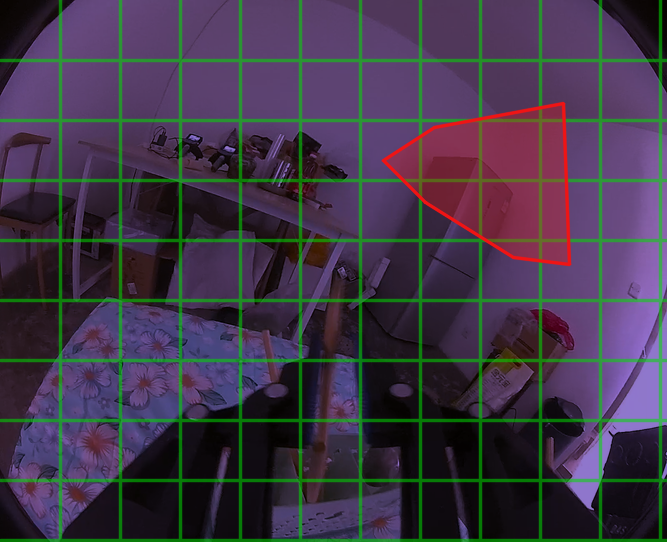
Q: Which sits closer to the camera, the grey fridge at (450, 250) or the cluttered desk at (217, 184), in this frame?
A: The cluttered desk
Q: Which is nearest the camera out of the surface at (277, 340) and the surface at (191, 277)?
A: The surface at (277, 340)
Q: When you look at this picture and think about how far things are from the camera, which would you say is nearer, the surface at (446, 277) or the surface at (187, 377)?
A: The surface at (187, 377)
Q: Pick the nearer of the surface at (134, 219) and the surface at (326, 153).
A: The surface at (134, 219)
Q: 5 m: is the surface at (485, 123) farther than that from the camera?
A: No
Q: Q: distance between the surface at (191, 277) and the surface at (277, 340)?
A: Approx. 0.906 m
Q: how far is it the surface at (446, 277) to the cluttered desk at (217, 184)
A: Approx. 1.694 m
